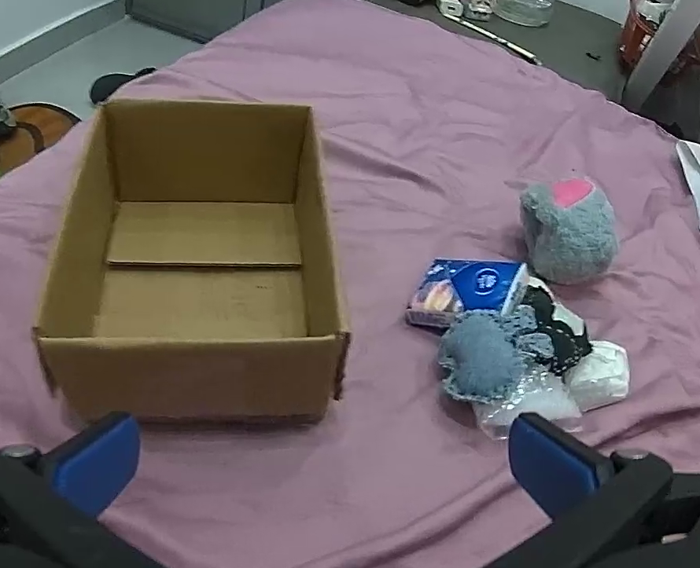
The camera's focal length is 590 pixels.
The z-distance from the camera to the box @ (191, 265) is 0.405 meters.
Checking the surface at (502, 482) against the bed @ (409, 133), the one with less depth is the surface at (502, 482).
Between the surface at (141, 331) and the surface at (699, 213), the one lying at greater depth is the surface at (699, 213).
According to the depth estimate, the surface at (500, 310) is 0.361 meters from the camera.
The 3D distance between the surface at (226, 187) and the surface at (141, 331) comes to 0.135 meters.
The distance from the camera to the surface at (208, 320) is 0.381 meters.
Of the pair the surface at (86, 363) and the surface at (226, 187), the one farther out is the surface at (226, 187).
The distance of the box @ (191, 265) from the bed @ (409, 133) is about 0.263 meters.
